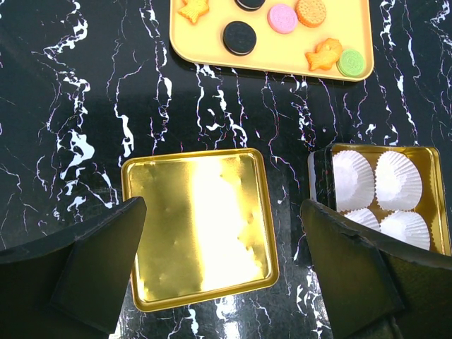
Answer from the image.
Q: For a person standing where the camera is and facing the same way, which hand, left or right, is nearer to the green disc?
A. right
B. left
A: A
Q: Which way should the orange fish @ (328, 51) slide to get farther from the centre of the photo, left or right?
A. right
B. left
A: A
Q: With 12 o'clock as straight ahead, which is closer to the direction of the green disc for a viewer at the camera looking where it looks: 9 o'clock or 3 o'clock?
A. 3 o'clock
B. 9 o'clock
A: A
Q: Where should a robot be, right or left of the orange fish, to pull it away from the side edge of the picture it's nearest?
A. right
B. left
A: B
